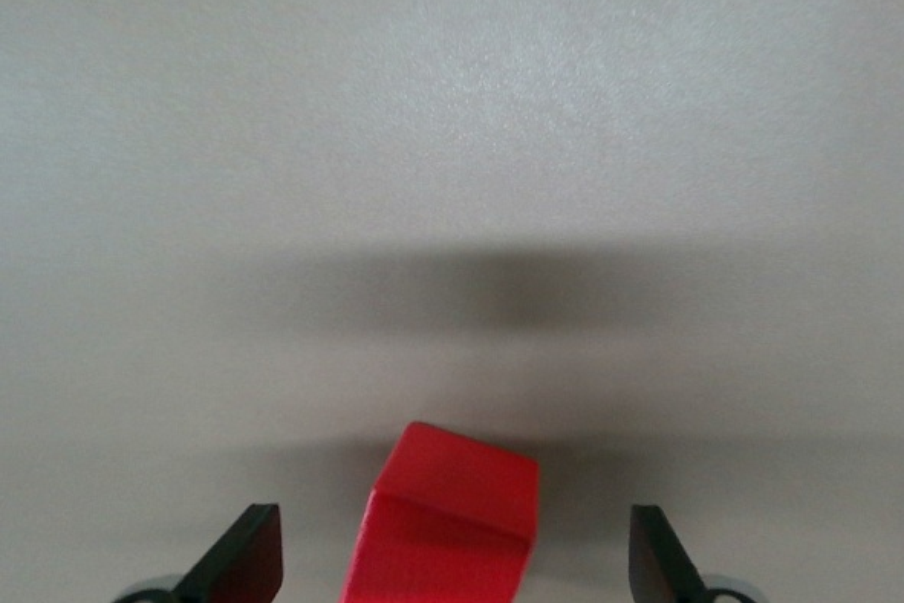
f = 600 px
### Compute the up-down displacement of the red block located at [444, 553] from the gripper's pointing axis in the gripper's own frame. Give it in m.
0.012 down

